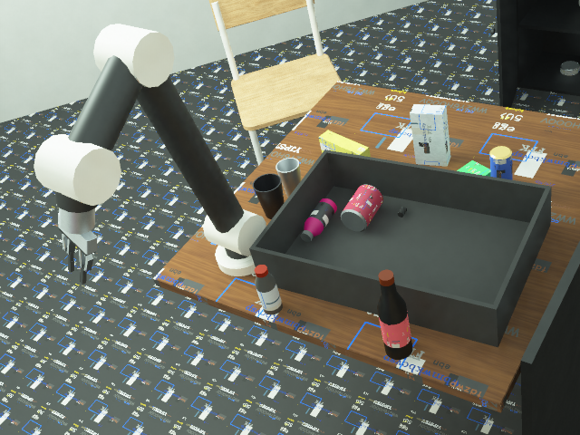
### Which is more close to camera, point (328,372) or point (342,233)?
Looking at point (328,372) and point (342,233), what sits nearer the lens is point (342,233).

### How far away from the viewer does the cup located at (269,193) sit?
The z-distance from the camera to the cup located at (269,193) is 2.02 m.

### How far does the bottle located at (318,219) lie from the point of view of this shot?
Relative to the camera, the bottle located at (318,219) sits at a depth of 1.98 m.

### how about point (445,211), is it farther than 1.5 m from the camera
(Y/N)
Y.

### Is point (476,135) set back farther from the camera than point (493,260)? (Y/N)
Y.

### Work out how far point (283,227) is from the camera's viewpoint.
In camera coordinates, point (283,227) has a depth of 1.95 m.

